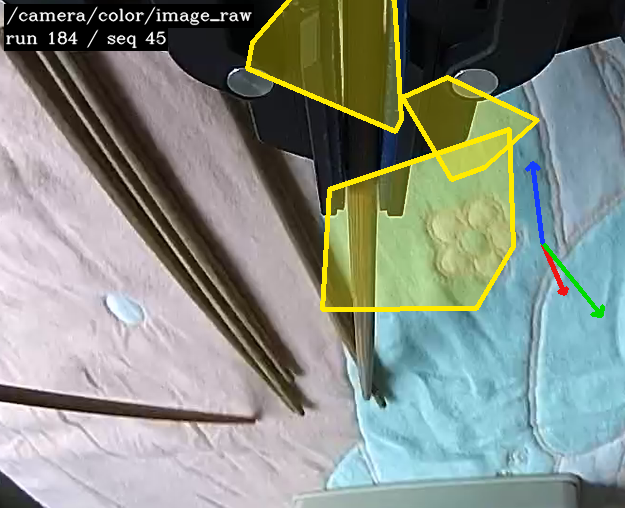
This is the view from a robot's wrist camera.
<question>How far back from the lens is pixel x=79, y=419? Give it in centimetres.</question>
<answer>36.2</answer>
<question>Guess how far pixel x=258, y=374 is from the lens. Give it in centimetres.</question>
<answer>29.2</answer>
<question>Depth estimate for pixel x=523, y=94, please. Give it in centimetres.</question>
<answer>18.4</answer>
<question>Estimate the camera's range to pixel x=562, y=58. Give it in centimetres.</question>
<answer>17.2</answer>
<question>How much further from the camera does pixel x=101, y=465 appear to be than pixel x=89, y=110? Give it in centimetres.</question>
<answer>19.0</answer>
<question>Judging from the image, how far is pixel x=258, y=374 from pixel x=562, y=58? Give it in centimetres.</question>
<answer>20.6</answer>
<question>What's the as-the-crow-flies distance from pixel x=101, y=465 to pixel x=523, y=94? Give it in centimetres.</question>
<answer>38.5</answer>
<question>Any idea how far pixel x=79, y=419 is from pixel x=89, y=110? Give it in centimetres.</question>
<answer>23.3</answer>
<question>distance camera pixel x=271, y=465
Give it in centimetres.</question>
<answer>35.7</answer>
